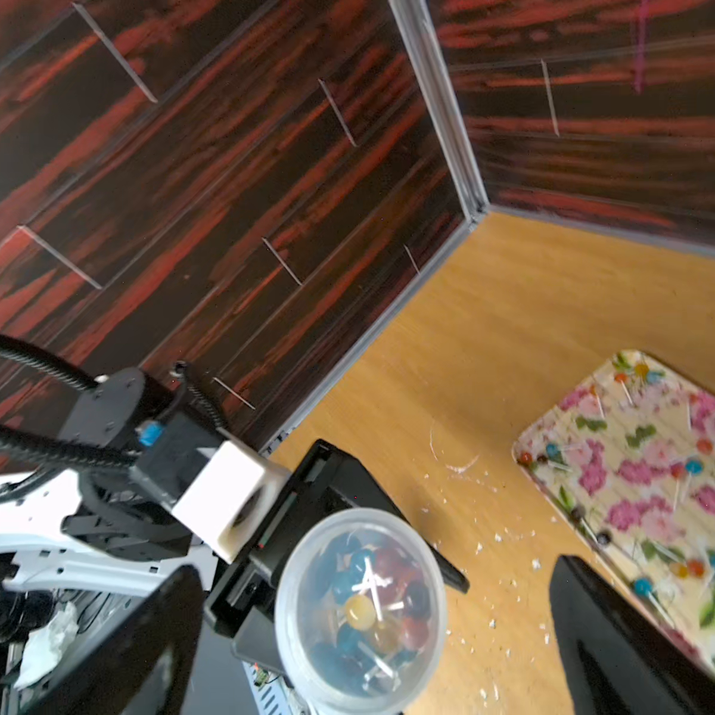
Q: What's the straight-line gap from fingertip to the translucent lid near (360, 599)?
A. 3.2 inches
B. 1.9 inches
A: B.
